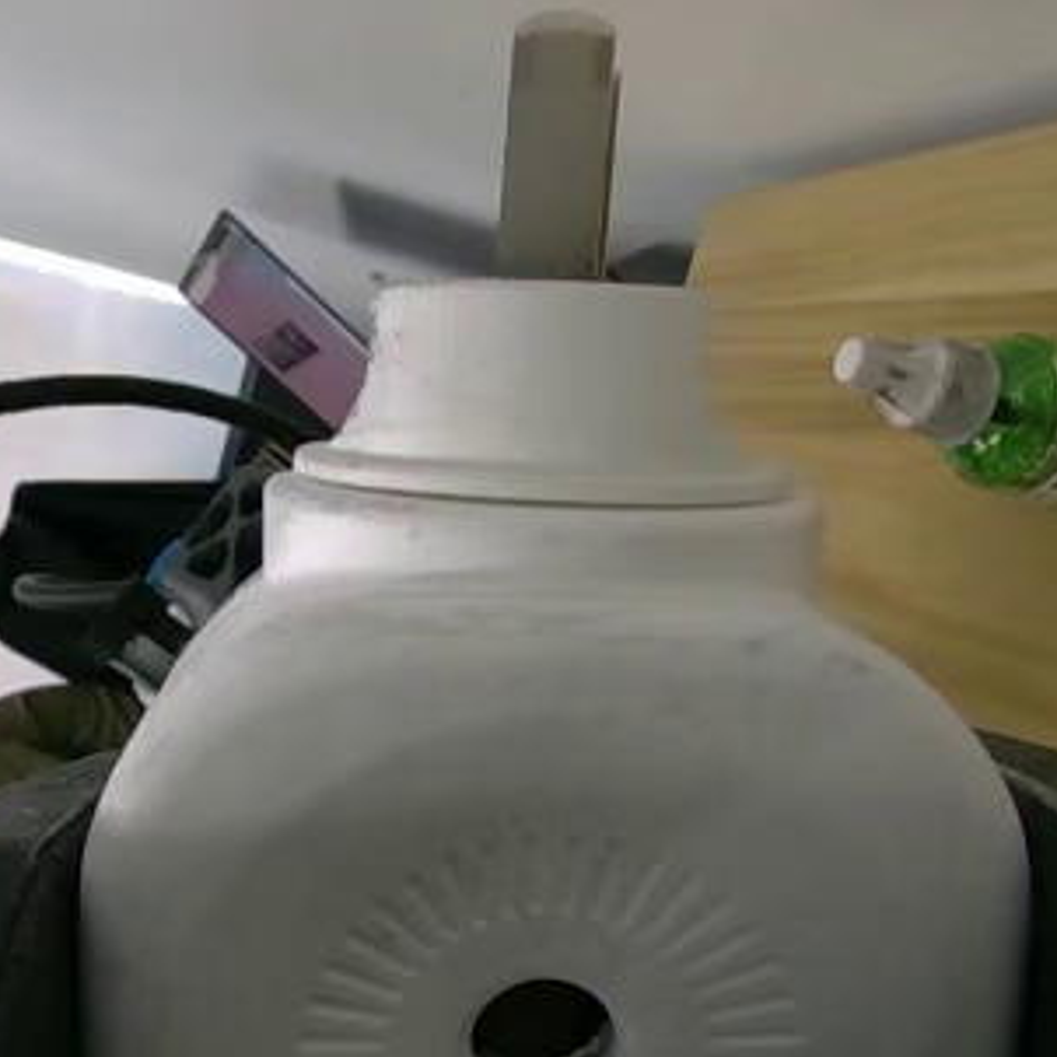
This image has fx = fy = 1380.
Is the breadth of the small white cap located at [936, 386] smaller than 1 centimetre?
Nope.
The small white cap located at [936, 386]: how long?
Somewhere around 3.9 centimetres.
